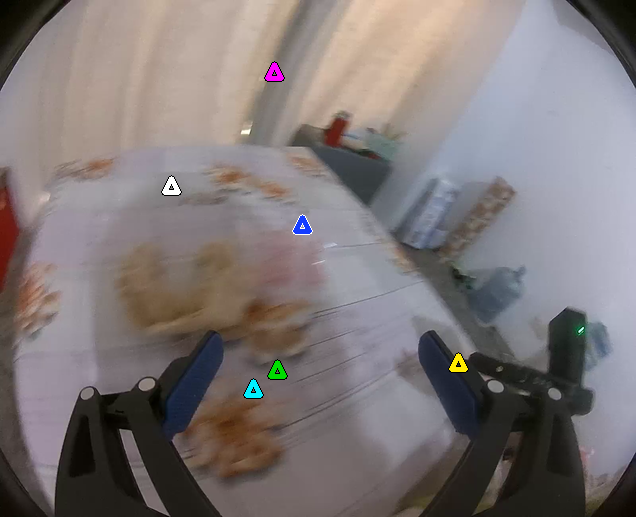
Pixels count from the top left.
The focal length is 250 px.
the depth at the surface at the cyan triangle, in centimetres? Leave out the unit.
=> 17.6
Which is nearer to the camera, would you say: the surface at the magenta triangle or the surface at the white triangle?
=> surface at the white triangle
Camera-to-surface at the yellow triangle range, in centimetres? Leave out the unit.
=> 7.6
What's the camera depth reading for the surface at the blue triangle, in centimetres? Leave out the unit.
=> 36.2
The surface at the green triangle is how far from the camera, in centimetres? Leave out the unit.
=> 19.7
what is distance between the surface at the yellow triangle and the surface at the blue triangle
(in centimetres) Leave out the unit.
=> 31.3
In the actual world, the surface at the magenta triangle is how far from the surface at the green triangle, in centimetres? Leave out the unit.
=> 105.0
